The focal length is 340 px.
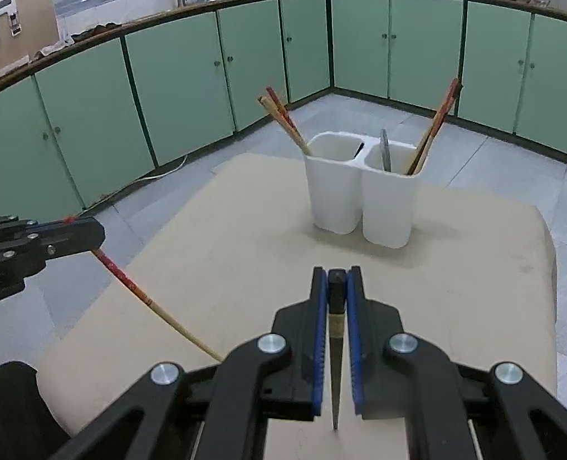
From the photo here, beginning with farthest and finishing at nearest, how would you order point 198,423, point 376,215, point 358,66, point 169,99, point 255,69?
point 358,66 > point 255,69 > point 169,99 > point 376,215 > point 198,423

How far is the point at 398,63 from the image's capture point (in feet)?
5.83

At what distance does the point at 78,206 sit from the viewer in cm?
141.7

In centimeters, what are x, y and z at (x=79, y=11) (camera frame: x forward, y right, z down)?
(136.7, -120.4, -114.3)

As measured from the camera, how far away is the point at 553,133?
1292 mm

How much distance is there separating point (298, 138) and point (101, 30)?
4.622ft

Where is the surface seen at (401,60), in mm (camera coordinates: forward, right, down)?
(1758, 677, -1000)

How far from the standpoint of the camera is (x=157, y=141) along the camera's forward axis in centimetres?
157.7

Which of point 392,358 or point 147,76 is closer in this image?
point 392,358

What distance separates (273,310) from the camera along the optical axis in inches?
15.69

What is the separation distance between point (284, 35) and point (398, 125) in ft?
2.83

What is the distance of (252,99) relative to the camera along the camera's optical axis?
1.82m

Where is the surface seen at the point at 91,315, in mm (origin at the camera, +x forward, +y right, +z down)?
(417, -274, 124)

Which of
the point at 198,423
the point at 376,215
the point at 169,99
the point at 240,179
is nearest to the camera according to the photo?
the point at 198,423

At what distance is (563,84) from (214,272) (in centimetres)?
172.9

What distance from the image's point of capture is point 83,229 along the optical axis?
0.18m

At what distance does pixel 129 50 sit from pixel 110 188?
64.6cm

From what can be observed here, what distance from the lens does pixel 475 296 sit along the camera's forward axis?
361 millimetres

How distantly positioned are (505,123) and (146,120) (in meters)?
1.85

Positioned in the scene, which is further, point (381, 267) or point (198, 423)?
point (381, 267)

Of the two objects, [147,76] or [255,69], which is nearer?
[147,76]

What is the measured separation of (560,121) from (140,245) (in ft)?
6.70

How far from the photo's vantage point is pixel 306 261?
0.45 m
